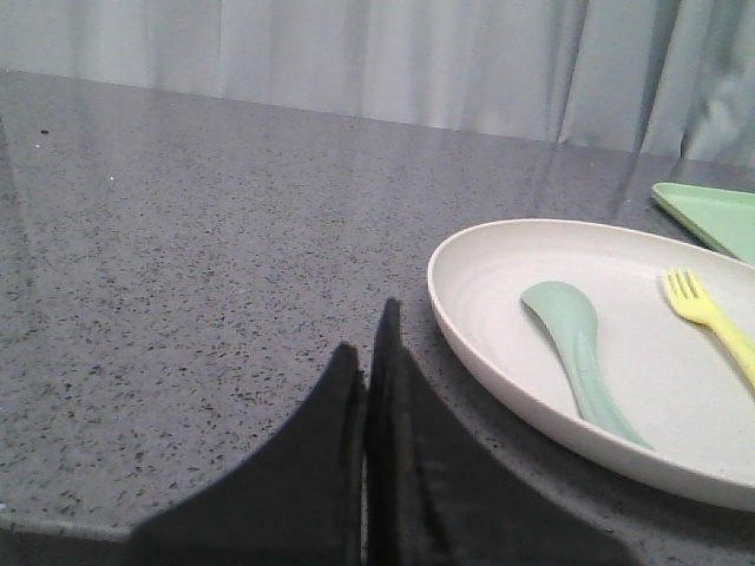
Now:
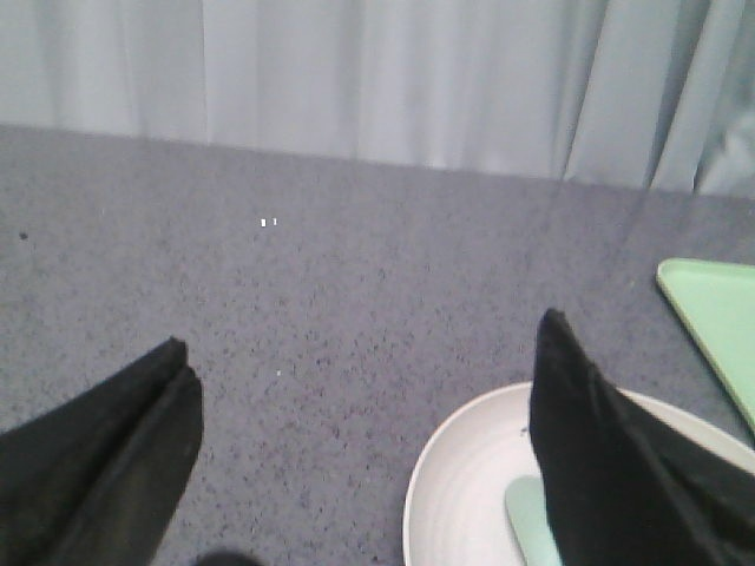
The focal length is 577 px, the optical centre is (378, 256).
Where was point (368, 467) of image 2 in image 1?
[385, 281]
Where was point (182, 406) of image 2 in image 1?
on the gripper
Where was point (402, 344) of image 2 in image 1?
[413, 218]
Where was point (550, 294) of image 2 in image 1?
[551, 201]
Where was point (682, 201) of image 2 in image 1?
[672, 161]
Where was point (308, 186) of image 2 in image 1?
[316, 130]
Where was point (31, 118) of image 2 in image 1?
[50, 72]
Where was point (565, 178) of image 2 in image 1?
[560, 141]
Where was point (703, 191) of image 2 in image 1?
[690, 157]
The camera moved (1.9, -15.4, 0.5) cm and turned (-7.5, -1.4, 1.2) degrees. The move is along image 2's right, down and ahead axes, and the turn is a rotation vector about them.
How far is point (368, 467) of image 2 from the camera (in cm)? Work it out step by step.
Match in image 1: (385, 281)
Lens distortion: small
Corrected for the turn = (385, 281) rotated by (7.5, 1.4, -1.2) degrees = (399, 205)
Parallax in y = 205 − 467 = -262 px
Pixels from centre = 205 − 256 = -51 px
Depth = (focal length × move down − pixels from centre × move ahead) / parallax = (577 × (-15.4) − (-51) × 0.5) / (-262) = (-8885.8 − (-25.5)) / (-262) = -8860.3 / (-262) = 33.8 cm
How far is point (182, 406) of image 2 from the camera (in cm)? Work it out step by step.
Match in image 1: it moves with the camera, so can't triangulate
Estimated depth ≈ 9.6 cm
